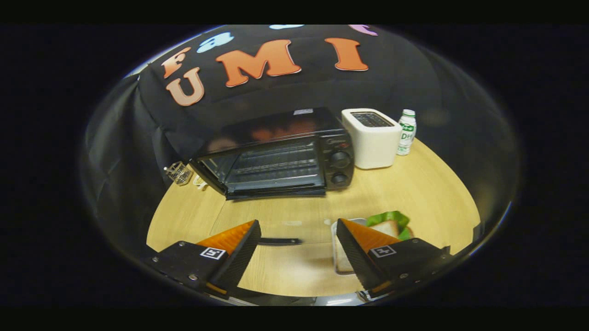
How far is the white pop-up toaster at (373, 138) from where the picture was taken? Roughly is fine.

approx. 33 cm

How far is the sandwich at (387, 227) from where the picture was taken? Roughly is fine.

approx. 18 cm

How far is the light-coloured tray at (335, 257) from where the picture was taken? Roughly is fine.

approx. 24 cm

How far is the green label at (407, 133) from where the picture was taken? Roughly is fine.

approx. 36 cm

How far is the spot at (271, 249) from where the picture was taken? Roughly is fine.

approx. 29 cm

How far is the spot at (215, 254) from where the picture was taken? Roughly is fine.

approx. 7 cm

